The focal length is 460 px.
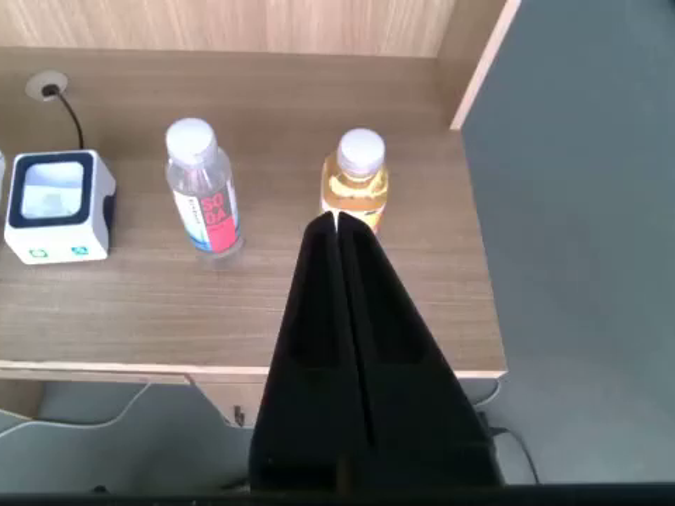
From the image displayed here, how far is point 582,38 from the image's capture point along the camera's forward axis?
207.2 cm

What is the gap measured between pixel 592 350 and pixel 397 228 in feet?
3.519

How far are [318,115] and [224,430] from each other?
31.46 inches

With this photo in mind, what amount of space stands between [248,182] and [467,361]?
1.113 ft

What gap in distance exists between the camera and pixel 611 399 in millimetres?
1305

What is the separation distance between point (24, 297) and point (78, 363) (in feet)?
0.350

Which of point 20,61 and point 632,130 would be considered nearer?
point 20,61

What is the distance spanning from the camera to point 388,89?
0.694 meters

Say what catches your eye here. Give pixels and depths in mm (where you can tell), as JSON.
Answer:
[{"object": "yellow bottle", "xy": [356, 180], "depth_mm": 396}, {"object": "clear bottle", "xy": [198, 187]}, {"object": "scanner", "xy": [55, 211], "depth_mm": 473}]

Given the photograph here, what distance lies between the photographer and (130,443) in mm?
1049

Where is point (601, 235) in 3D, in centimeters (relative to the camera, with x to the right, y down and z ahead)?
(85.3, -5.8, 156.8)

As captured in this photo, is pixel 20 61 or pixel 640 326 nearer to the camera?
pixel 20 61

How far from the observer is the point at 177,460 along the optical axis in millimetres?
1043

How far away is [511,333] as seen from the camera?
1.365 meters

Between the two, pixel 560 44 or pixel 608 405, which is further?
pixel 560 44

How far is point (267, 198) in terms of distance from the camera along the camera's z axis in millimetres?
577

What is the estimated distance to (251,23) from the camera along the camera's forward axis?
653 mm

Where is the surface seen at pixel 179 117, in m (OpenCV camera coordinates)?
(-0.225, -0.193, 0.629)
